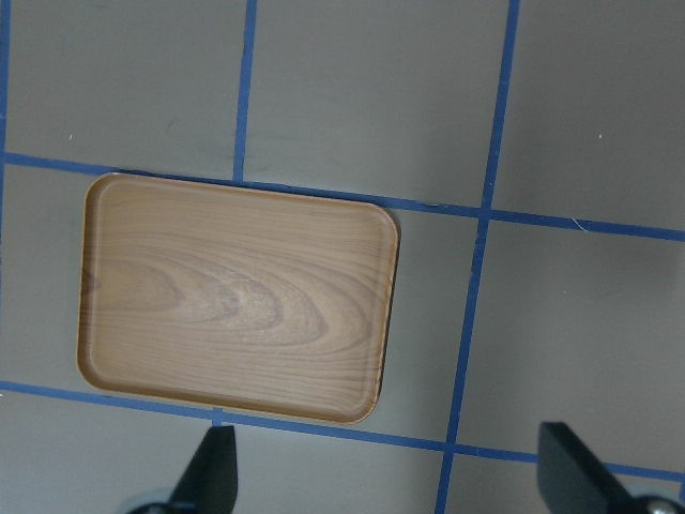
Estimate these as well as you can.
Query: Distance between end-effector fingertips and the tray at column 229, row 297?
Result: Roughly 36.4cm
